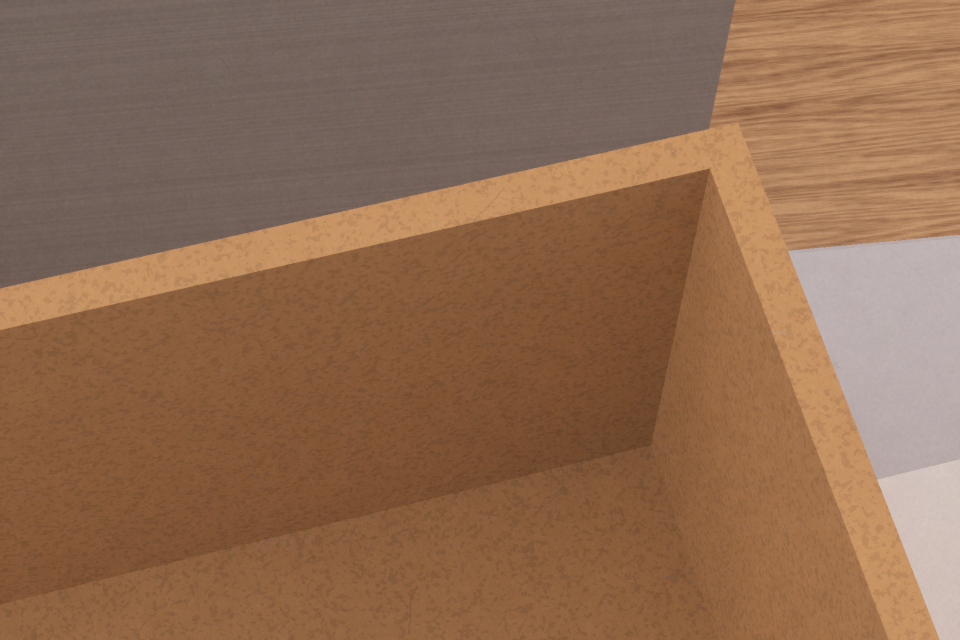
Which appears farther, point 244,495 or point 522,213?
point 244,495

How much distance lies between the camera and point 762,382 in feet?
1.378

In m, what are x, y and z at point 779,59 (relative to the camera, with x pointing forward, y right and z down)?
(1.724, 0.220, -0.191)

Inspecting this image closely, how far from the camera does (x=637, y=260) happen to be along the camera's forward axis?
17.53 inches

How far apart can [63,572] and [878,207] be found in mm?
1233

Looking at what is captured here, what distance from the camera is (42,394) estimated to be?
42.7cm

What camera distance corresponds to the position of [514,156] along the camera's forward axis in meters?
1.139

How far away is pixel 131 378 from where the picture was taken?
0.431m

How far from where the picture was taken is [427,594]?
507mm

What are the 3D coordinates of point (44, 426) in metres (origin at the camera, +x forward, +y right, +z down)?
(0.438, -0.081, 0.020)

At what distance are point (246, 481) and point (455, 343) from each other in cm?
5.9

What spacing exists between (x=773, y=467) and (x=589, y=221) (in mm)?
56

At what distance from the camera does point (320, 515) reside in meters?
0.509

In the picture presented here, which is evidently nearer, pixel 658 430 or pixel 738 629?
pixel 738 629

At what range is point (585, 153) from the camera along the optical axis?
114.5 centimetres

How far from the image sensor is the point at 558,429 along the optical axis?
0.504m

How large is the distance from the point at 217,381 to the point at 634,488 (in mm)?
118

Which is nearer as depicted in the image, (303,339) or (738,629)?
(303,339)

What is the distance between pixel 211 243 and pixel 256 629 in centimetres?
12.0

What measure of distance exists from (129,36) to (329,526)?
1.777 ft

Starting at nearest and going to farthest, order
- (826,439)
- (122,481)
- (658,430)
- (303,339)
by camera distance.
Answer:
1. (826,439)
2. (303,339)
3. (122,481)
4. (658,430)

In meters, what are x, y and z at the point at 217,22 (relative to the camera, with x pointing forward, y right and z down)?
(1.013, -0.113, -0.128)

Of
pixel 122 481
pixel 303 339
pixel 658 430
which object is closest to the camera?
pixel 303 339
